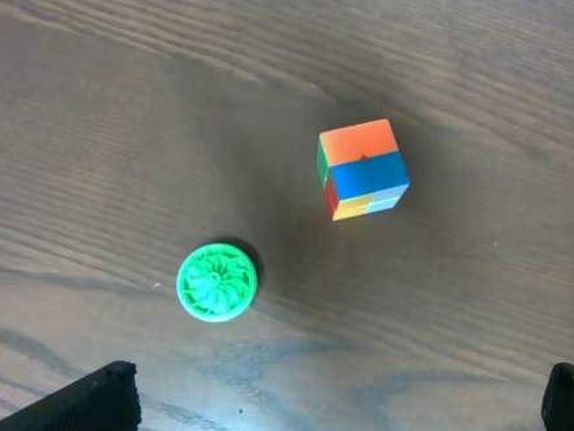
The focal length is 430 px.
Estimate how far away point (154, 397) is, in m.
0.28
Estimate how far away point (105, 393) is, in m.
0.08
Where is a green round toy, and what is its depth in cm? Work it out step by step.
Location: (217, 279)
Edge pixels: (176, 282), (258, 282)
Size in pixels = 258 - 176 = 82 px
True size ~ 5.2 cm
Distance = focal length * true size / size in pixels = 430 * 5.2 / 82 = 27.3 cm
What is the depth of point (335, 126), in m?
0.34
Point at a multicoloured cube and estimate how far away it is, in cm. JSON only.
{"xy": [361, 170], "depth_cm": 28.0}
